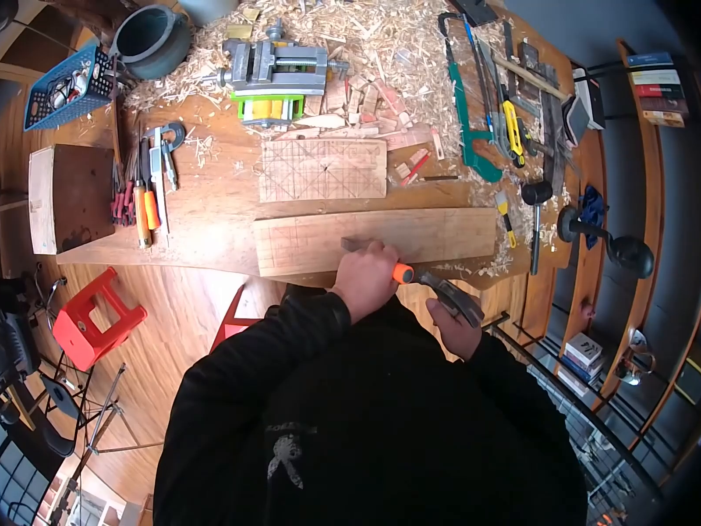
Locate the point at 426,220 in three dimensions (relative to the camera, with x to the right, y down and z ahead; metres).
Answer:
(0.163, -0.090, 0.555)

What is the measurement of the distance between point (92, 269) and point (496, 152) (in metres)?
2.07

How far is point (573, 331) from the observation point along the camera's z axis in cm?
112.7

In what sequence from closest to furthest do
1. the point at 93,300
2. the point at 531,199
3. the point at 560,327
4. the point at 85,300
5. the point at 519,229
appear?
the point at 531,199
the point at 519,229
the point at 85,300
the point at 93,300
the point at 560,327

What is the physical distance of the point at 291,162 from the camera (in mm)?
465

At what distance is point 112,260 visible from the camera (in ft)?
1.52

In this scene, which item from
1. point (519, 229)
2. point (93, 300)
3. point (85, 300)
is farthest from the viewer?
point (93, 300)

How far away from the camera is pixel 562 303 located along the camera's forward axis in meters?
1.37

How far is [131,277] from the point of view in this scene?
45.23 inches

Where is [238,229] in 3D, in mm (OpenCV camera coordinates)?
(-223, -67, 504)

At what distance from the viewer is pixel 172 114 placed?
407 millimetres

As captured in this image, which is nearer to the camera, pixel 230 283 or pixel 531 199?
pixel 531 199

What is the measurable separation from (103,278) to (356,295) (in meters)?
1.42

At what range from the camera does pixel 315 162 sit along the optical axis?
47.2cm

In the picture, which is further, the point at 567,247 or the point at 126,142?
the point at 567,247

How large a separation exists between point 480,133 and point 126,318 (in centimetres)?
166.1

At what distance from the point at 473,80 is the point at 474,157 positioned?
199mm

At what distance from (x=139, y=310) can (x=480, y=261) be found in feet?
5.36

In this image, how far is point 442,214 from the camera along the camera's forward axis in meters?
0.56

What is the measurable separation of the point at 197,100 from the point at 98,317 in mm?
1635

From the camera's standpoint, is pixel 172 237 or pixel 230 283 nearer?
pixel 172 237

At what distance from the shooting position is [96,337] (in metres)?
0.82

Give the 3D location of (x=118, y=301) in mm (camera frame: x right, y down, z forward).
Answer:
(-1199, 209, 1009)
